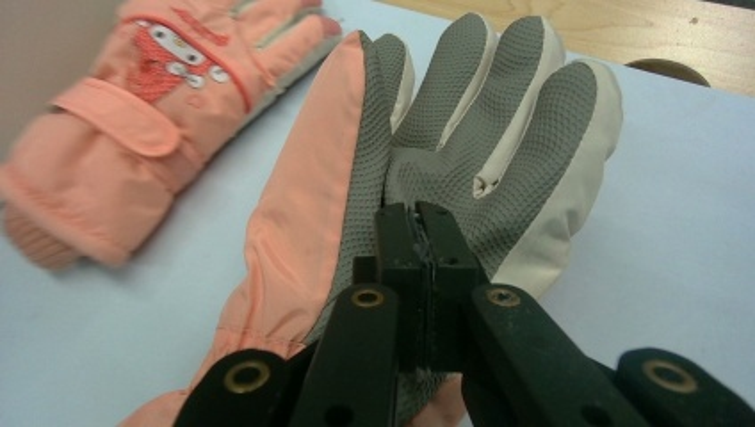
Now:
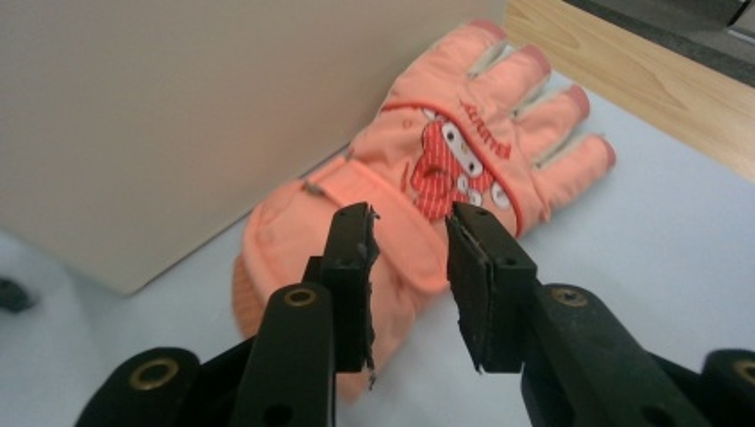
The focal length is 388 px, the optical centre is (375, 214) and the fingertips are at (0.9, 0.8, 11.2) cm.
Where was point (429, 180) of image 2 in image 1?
[146, 72]
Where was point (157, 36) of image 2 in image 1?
out of view
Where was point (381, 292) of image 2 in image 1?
[110, 164]
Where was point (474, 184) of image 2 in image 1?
[194, 70]
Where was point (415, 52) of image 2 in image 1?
out of view
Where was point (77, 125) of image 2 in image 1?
out of view
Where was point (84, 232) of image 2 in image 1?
out of view
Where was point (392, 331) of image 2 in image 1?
[143, 200]
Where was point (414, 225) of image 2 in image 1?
[133, 108]
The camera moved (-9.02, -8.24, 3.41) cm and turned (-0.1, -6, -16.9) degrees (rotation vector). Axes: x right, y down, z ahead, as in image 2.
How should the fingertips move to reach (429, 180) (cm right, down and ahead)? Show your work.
Match in image 1: (146, 72)
Lens distortion: small
With the camera's turn undone = (146, 72) rotated by (0.1, 6, 16.9) degrees = (245, 26)
Shift in x = 245 - 429 = -184 px
Pixels from centre = 245 - 375 = -130 px
Depth = (focal length * move right - pixels from centre * move ahead) / shift = (388 * (-9.02) - (-130) * 3.41) / (-184) = (-3499.76 - (-443.3)) / (-184) = -3056.46 / (-184) = 16.6 cm
Right of the camera = (x - centre x) * depth / focal length = (429 - 375) * 16.6 / 388 = 2.3 cm
Down from the camera = (y - centre y) * depth / focal length = (180 - 214) * 16.6 / 388 = -1.5 cm
From the fingertips = (right, down, depth) - fingertips = (2.3, -1.5, 16.6) - (0.9, 0.8, 11.2) = (1.4, -2.3, 5.4) cm
Would closing now pinch that exact spot? no
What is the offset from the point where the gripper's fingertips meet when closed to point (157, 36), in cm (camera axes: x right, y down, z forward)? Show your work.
Match in image 1: out of view, so can't triangulate
Estimated depth: about 12.7 cm
Right of the camera = (x - centre x) * depth / focal length = (157 - 375) * 12.7 / 388 = -7.1 cm
Down from the camera = (y - centre y) * depth / focal length = (36 - 214) * 12.7 / 388 = -5.8 cm
From the fingertips = (right, down, depth) - fingertips = (-7.1, -5.8, 12.7) - (0.9, 0.8, 11.2) = (-8.0, -6.6, 1.5) cm
Would closing now pinch that exact spot? no
